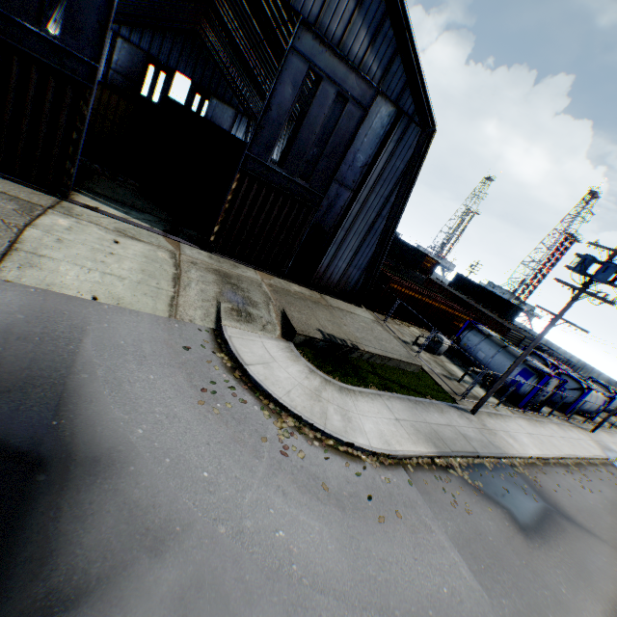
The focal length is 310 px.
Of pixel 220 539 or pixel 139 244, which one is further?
pixel 139 244

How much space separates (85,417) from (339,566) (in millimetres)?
5653

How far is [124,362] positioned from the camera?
25.0ft

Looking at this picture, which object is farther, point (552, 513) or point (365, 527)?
point (552, 513)

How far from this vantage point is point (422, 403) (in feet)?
45.2

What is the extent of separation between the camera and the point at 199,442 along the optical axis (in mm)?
6719

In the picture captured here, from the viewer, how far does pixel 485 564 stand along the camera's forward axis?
7723 mm

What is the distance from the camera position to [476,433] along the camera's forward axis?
13.9 m

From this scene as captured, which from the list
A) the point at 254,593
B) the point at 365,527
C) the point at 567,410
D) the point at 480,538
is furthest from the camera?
the point at 567,410

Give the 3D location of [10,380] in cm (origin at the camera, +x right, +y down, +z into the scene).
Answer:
(-567, 136, 586)

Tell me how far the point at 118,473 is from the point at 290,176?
13.8m

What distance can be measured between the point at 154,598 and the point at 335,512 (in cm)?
384

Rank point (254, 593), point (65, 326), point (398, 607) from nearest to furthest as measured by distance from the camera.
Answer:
point (254, 593) < point (398, 607) < point (65, 326)

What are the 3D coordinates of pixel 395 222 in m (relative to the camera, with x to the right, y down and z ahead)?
(5.32, -5.26, 18.81)

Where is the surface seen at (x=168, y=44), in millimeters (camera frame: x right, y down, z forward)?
(-20688, -38888, 45500)

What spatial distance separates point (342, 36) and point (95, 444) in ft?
55.7

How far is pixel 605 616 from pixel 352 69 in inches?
813

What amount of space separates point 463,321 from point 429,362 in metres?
11.9

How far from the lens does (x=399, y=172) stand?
17453mm

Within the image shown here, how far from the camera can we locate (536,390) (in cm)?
2017

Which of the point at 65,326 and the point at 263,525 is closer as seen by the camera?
the point at 263,525

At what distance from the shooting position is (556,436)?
19.6 m

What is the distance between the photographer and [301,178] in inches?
617
